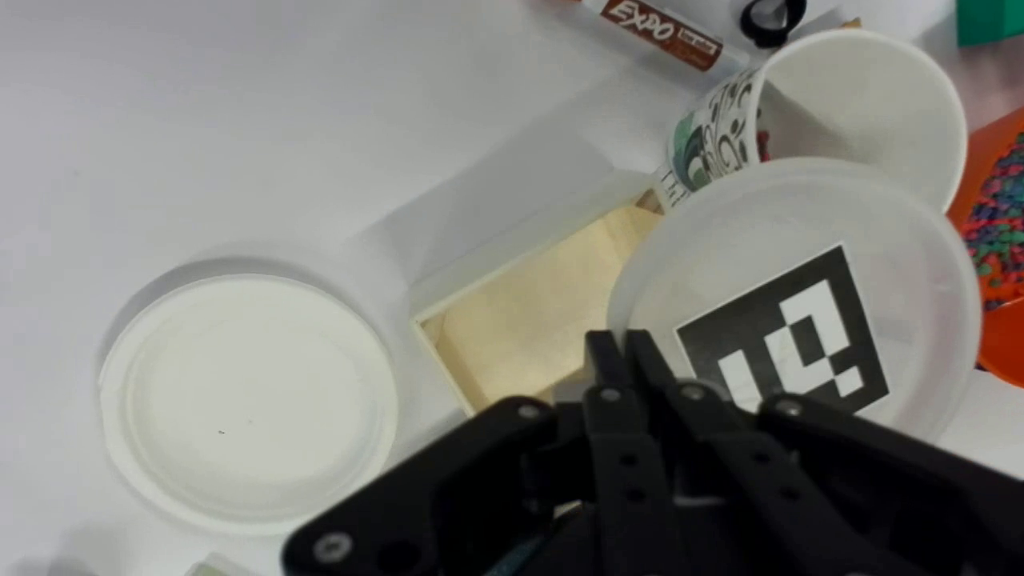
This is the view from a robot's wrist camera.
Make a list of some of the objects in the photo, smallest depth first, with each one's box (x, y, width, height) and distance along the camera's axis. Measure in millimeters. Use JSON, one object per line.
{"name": "patterned paper cup", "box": [666, 29, 301, 182], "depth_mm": 250}
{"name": "brown Expo marker", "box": [575, 0, 174, 78], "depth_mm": 299}
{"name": "white paper plate", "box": [99, 274, 299, 260], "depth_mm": 327}
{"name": "wooden box", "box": [412, 170, 250, 244], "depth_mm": 339}

